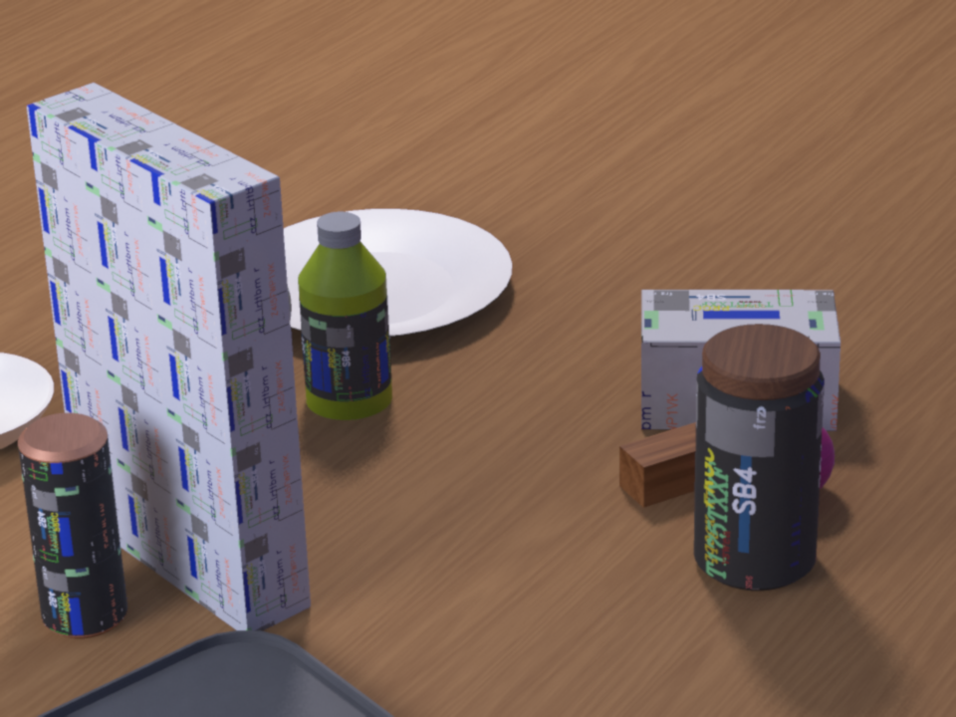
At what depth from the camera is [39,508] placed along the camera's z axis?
4.976 ft

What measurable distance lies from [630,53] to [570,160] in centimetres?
23.5

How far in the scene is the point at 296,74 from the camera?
2.313 m

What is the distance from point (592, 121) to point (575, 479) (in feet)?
1.889

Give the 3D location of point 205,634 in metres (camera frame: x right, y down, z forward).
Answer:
(-0.166, 0.169, 1.563)

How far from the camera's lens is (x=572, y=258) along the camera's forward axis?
78.12 inches

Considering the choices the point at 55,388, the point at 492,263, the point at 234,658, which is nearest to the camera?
the point at 234,658

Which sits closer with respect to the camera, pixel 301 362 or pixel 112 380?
pixel 112 380

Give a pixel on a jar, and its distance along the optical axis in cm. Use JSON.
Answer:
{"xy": [758, 456], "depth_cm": 153.2}

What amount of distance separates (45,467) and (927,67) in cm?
107.6

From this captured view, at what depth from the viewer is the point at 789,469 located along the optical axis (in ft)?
5.053

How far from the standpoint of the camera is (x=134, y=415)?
5.148 ft

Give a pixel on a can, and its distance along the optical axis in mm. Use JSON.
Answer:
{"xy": [73, 525], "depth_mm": 1518}

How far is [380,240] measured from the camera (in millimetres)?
2001

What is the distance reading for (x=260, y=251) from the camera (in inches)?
57.10

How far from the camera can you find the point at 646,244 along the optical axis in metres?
2.001

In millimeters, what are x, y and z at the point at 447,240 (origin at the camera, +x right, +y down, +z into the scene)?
(-24, -92, 1990)

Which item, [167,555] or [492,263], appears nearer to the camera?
[167,555]

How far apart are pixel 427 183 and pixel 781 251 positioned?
30.9 cm
